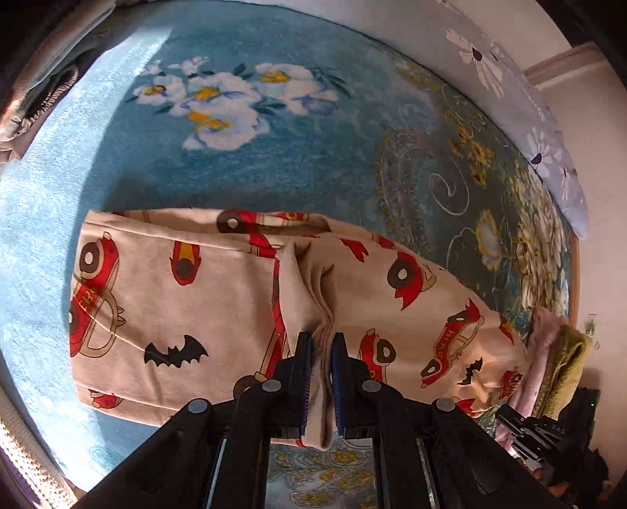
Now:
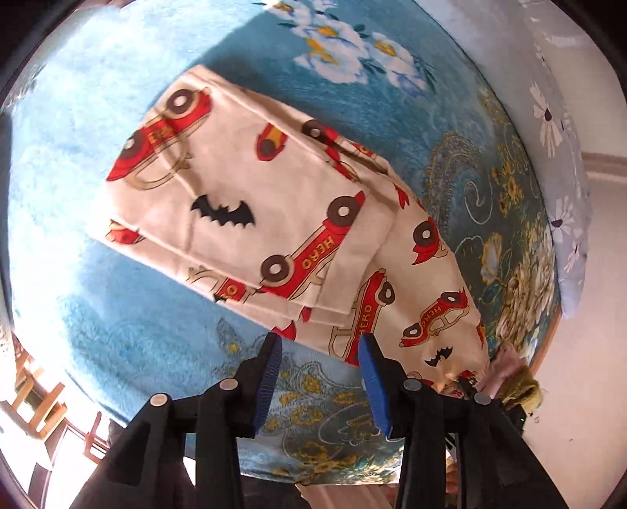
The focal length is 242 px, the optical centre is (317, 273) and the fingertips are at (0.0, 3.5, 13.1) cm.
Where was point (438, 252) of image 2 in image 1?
[424, 285]
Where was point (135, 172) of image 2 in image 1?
[85, 343]
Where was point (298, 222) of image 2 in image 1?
[249, 331]
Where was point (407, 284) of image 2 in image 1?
[405, 331]
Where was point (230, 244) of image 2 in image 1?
[195, 382]
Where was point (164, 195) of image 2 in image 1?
[117, 357]
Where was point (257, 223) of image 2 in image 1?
[209, 352]
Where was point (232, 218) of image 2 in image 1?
[185, 356]
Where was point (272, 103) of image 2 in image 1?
[174, 217]
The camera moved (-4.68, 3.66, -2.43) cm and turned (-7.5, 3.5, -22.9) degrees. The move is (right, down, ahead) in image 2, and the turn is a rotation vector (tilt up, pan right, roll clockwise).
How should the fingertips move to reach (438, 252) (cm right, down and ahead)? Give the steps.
In image 1: (424, 285)
Lens distortion: too large to triangulate
Estimated depth ≈ 22.2 cm
Right of the camera ≈ 12.2 cm
Down from the camera ≈ -2.1 cm
From the fingertips = (right, down, depth) - fingertips = (12.2, -2.1, 22.2) - (0.0, 3.5, 13.1) = (12.2, -5.6, 9.1) cm
Between the fingers? no
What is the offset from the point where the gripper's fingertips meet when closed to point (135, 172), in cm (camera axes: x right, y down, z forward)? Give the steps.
In image 1: (85, 343)
Lens distortion: too large to triangulate
Estimated depth ≈ 12.0 cm
Right of the camera ≈ -12.5 cm
Down from the camera ≈ -7.0 cm
From the fingertips = (right, down, depth) - fingertips = (-12.5, -7.0, 12.0) - (0.0, 3.5, 13.1) = (-12.5, -10.5, -1.1) cm
Between the fingers? no
